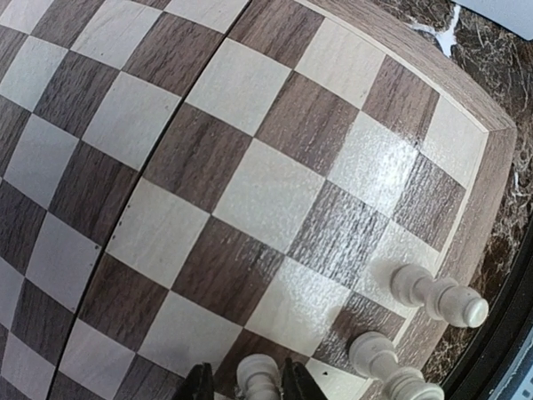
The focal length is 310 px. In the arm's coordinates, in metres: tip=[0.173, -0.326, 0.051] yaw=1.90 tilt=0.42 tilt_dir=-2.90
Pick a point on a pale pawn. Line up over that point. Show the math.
Pale pawn: at (453, 302)
Going straight down, the gripper lands at: (248, 376)
Error right in the picture ≈ 0.060 m
Error up in the picture ≈ 0.027 m
Picture right, in the arm's axes = (cos(yaw), sin(yaw)) = (cos(1.90), sin(1.90)) = (-0.323, 0.946)
Picture up, in the arm's axes = (-sin(yaw), cos(yaw)) = (-0.946, -0.323)
Move = error right * picture right + error up * picture up = 0.060 * (-0.323, 0.946) + 0.027 * (-0.946, -0.323) = (-0.045, 0.048) m
New position = tip + move = (0.173, -0.326) + (-0.045, 0.048) = (0.128, -0.278) m
Length of the move = sqrt((-0.045)^2 + 0.048^2) = 0.066 m
Lined up before the move (within 0.02 m)? 0.066 >= 0.02, so no
